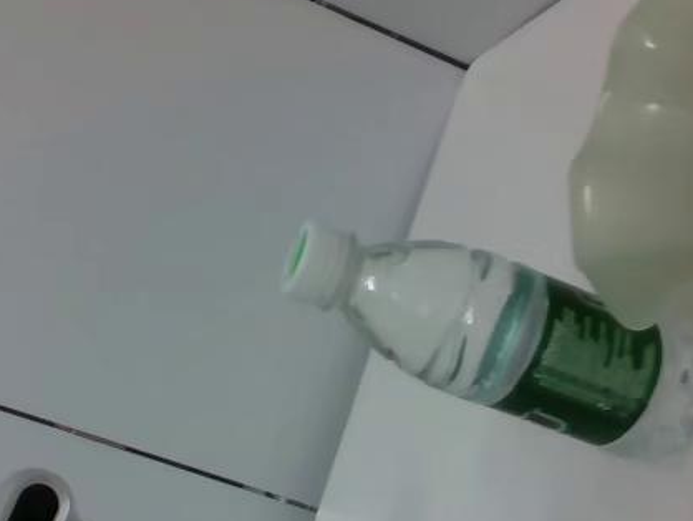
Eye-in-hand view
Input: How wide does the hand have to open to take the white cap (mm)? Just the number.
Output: 25
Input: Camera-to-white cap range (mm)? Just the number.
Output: 381
